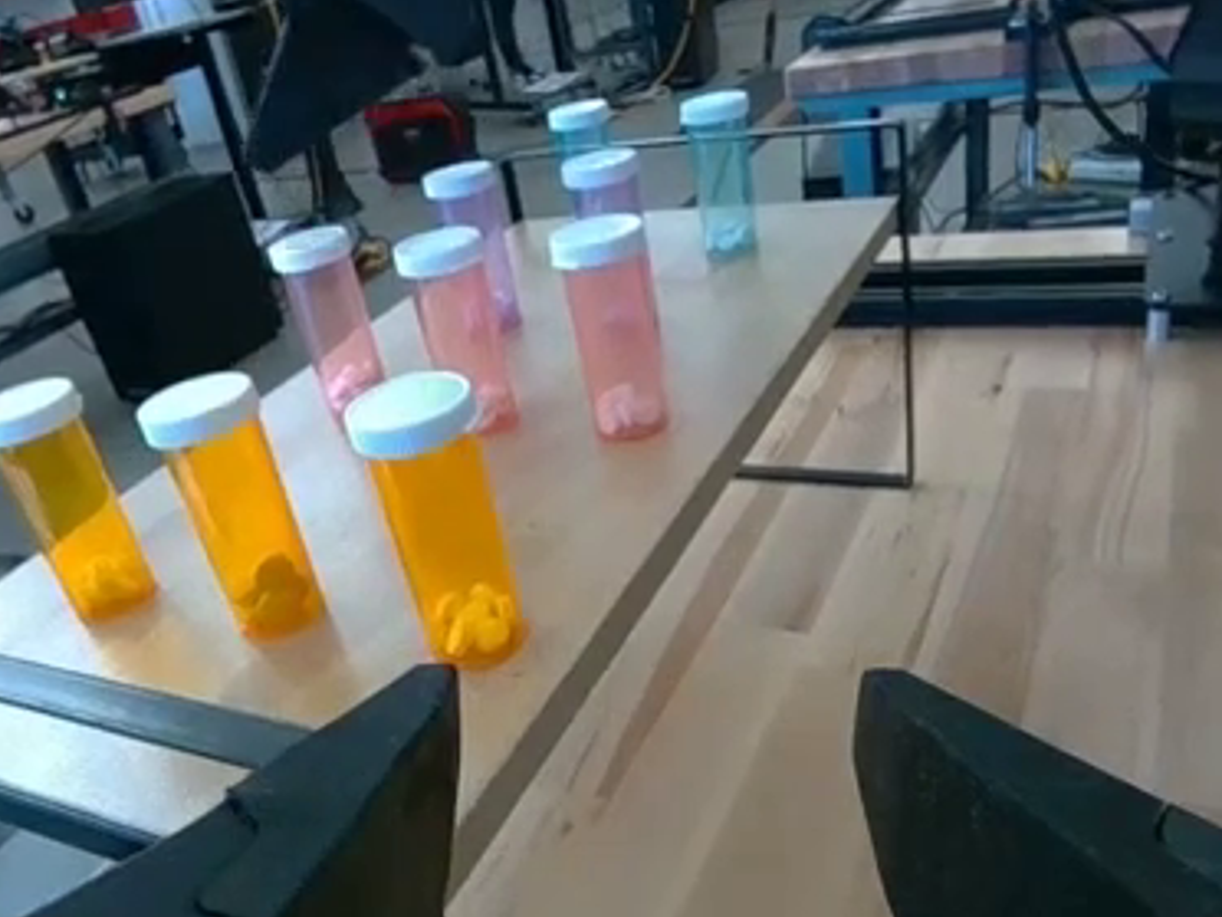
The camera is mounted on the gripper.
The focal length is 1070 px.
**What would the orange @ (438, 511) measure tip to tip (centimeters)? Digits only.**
7

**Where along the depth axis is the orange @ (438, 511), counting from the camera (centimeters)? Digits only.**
22

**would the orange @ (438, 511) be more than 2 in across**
nope

